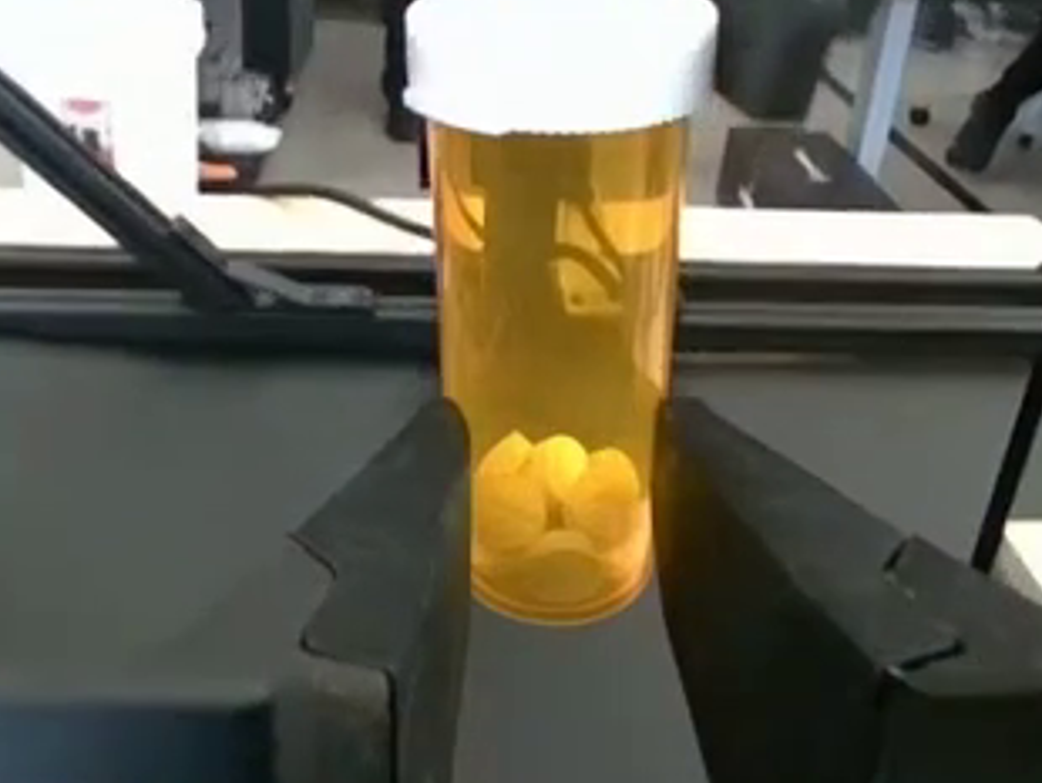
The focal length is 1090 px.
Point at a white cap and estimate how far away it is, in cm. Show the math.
Pixel: (552, 52)
Endpoints: (408, 52), (714, 52)
Size in the image = 714 - 408 = 306 px
Real size: about 2.7 cm
Depth = focal length * real size / size in the image = 1090 * 2.7 / 306 = 9.6 cm
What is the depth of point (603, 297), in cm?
9.6
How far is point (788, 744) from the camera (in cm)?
7.1
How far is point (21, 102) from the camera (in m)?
0.50
